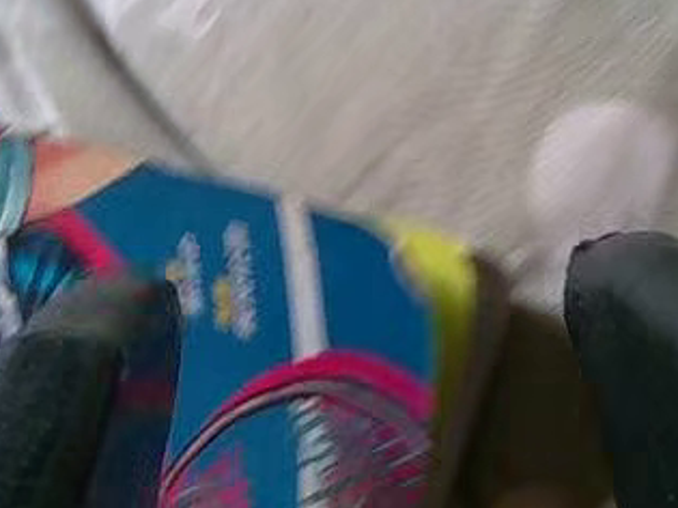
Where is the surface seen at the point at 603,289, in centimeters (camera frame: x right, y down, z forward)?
(2.8, 0.4, 9.0)

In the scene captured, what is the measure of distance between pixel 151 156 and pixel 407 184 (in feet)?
0.179

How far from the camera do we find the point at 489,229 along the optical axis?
11.9 centimetres

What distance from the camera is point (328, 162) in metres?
0.137

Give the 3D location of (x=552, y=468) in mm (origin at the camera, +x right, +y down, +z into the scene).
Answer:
(26, 27, 105)

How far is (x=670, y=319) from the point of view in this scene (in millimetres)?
75

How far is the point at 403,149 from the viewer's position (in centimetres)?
12.9

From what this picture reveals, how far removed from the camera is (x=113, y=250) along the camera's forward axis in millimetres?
144

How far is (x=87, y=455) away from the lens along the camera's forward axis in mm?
63

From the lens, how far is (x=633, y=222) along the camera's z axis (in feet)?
0.348

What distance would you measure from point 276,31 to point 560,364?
7.5 centimetres

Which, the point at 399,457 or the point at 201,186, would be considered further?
the point at 201,186

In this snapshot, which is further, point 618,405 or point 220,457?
point 220,457

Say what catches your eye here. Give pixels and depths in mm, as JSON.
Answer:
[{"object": "comic book", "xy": [248, 323], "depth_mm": 122}]

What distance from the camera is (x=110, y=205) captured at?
0.147 meters

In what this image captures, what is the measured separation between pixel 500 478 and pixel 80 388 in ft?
0.197

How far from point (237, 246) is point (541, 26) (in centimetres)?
5.3

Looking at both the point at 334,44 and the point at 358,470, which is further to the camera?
the point at 334,44
